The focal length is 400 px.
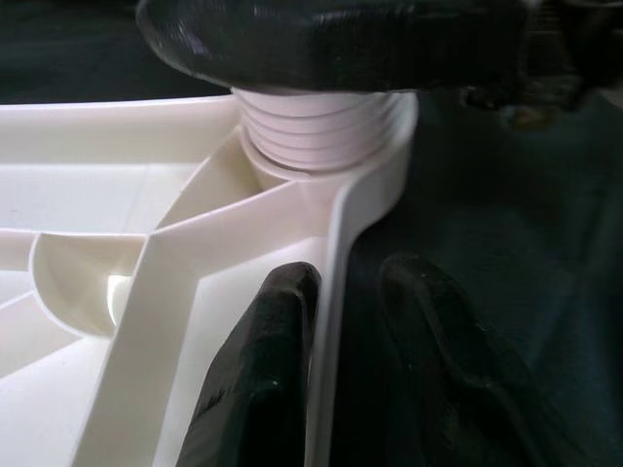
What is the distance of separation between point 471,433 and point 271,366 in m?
0.030

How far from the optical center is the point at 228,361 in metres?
0.068

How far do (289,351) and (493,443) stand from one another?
0.031 m

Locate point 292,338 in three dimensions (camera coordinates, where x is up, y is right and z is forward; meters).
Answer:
(-0.017, -0.004, 0.066)

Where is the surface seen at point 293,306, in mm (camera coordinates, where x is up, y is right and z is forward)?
(-14, -4, 77)

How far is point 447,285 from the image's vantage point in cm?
7.6

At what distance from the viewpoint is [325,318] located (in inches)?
3.40

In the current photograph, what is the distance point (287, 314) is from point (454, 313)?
0.097ft

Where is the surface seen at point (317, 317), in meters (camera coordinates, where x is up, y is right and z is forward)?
(-0.018, 0.001, 0.085)

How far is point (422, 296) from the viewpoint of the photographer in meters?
0.072

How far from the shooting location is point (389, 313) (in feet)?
0.288

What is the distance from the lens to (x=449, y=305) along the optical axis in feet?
0.228

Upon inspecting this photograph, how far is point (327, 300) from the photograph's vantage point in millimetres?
90

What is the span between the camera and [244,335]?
72 mm

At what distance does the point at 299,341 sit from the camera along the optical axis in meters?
0.067

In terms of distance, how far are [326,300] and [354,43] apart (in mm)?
55
